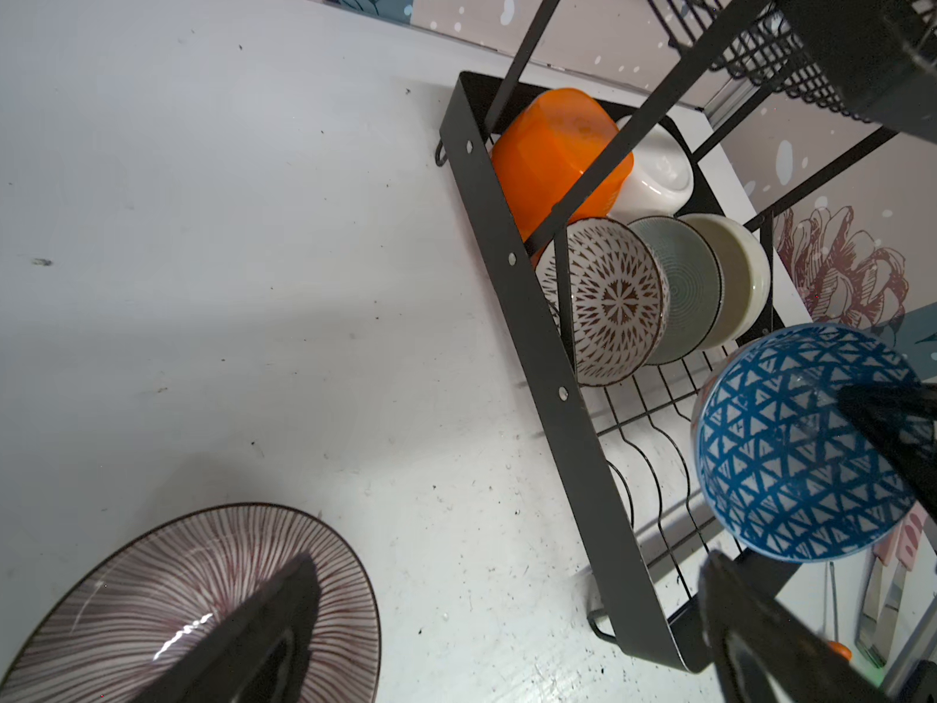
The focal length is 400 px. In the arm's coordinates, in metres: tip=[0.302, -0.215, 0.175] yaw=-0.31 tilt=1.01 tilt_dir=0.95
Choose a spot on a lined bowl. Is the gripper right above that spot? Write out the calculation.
Lined bowl: at (190, 608)
Going straight down, the gripper lands at: (374, 565)
Error right in the picture ≈ -0.082 m
Error up in the picture ≈ -0.016 m
Picture right, in the arm's axes = (cos(yaw), sin(yaw)) = (cos(-0.31), sin(-0.31)) = (0.952, -0.305)
Picture up, in the arm's axes = (-sin(yaw), cos(yaw)) = (0.305, 0.952)
Move = error right × picture right + error up × picture up = -0.082 × (0.952, -0.305) + (-0.016) × (0.305, 0.952) = (-0.083, 0.010) m
New position = tip + move = (0.302, -0.215) + (-0.083, 0.010) = (0.219, -0.205) m
Distance to move = √((-0.083)² + 0.010²) = 0.084 m
Lined up (within 0.02 m)? 0.084 ≥ 0.02, so no
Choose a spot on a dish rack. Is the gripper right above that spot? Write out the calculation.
Dish rack: at (530, 316)
Going straight down, the gripper lands at: (374, 565)
Error right in the picture ≈ 0.074 m
Error up in the picture ≈ 0.140 m
Picture right, in the arm's axes = (cos(yaw), sin(yaw)) = (cos(-0.31), sin(-0.31)) = (0.952, -0.305)
Picture up, in the arm's axes = (-sin(yaw), cos(yaw)) = (0.305, 0.952)
Move = error right × picture right + error up × picture up = 0.074 × (0.952, -0.305) + 0.140 × (0.305, 0.952) = (0.113, 0.111) m
New position = tip + move = (0.302, -0.215) + (0.113, 0.111) = (0.415, -0.104) m
Distance to move = √(0.113² + 0.111²) = 0.158 m
Lined up (within 0.02 m)? 0.158 ≥ 0.02, so no
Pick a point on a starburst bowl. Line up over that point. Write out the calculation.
Starburst bowl: at (609, 301)
Going straight down, the gripper lands at: (374, 565)
Error right in the picture ≈ 0.141 m
Error up in the picture ≈ 0.167 m
Picture right, in the arm's axes = (cos(yaw), sin(yaw)) = (cos(-0.31), sin(-0.31)) = (0.952, -0.305)
Picture up, in the arm's axes = (-sin(yaw), cos(yaw)) = (0.305, 0.952)
Move = error right × picture right + error up × picture up = 0.141 × (0.952, -0.305) + 0.167 × (0.305, 0.952) = (0.185, 0.116) m
New position = tip + move = (0.302, -0.215) + (0.185, 0.116) = (0.487, -0.099) m
Distance to move = √(0.185² + 0.116²) = 0.218 m
Lined up already (within 0.02 m)? 0.218 ≥ 0.02, so no
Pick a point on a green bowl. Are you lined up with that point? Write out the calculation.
Green bowl: at (684, 287)
Going straight down, the gripper lands at: (374, 565)
Error right in the picture ≈ 0.193 m
Error up in the picture ≈ 0.177 m
Picture right, in the arm's axes = (cos(yaw), sin(yaw)) = (cos(-0.31), sin(-0.31)) = (0.952, -0.305)
Picture up, in the arm's axes = (-sin(yaw), cos(yaw)) = (0.305, 0.952)
Move = error right × picture right + error up × picture up = 0.193 × (0.952, -0.305) + 0.177 × (0.305, 0.952) = (0.238, 0.110) m
New position = tip + move = (0.302, -0.215) + (0.238, 0.110) = (0.540, -0.105) m
Distance to move = √(0.238² + 0.110²) = 0.262 m
Lined up (within 0.02 m)? 0.262 ≥ 0.02, so no
